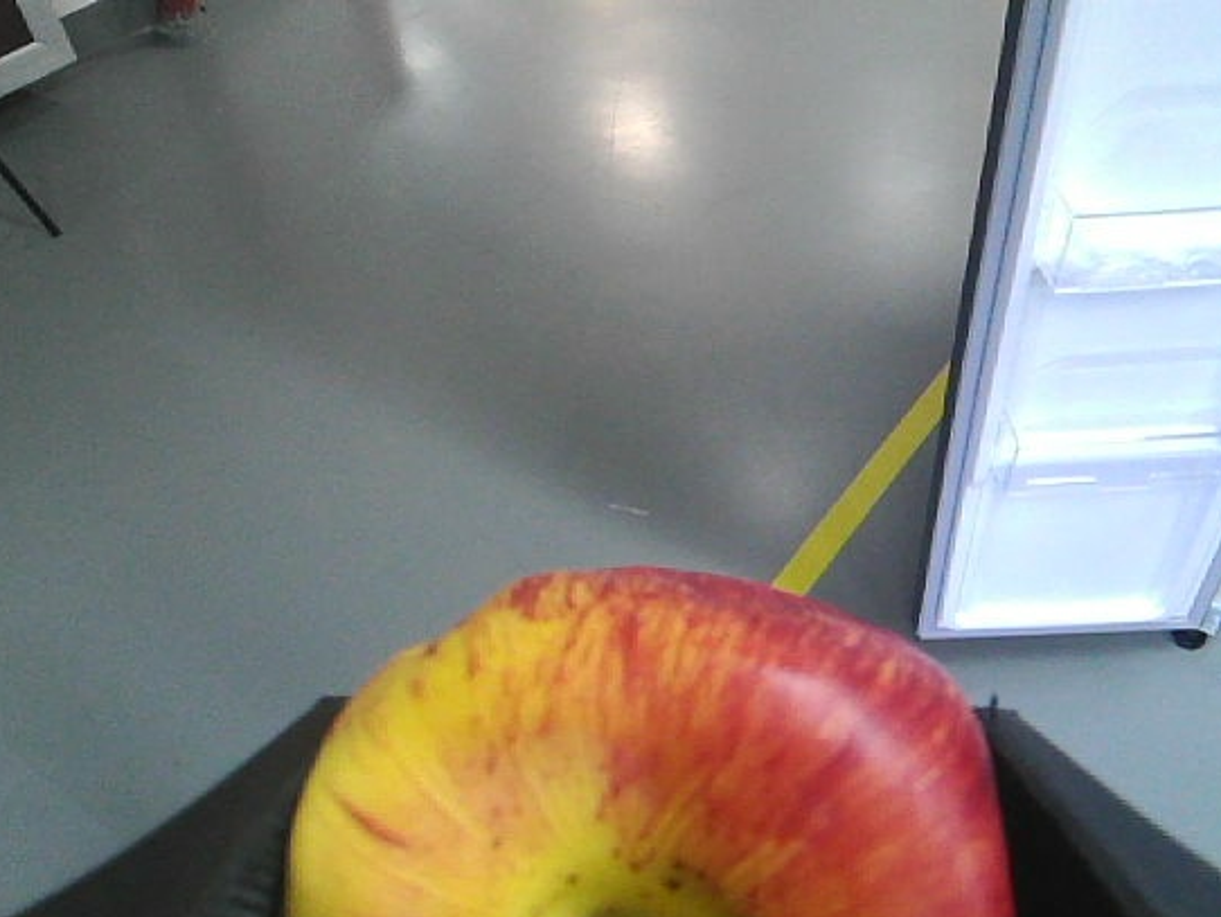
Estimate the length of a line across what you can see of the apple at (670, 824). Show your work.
Actual span ≈ 5.9 cm
Opposite edges: (293, 824), (1001, 824)
Span in pixels = 1001 - 293 = 708 px
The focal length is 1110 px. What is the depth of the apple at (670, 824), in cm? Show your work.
Distance = focal length · actual span / span in pixels = 1110 · 5.9 / 708 = 9.2 cm
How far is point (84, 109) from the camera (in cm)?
299.0
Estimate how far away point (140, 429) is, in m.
2.048
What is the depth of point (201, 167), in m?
2.730
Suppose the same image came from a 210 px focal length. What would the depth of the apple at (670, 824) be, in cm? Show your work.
Distance = focal length · actual span / span in pixels = 210 · 5.9 / 708 = 1.8 cm
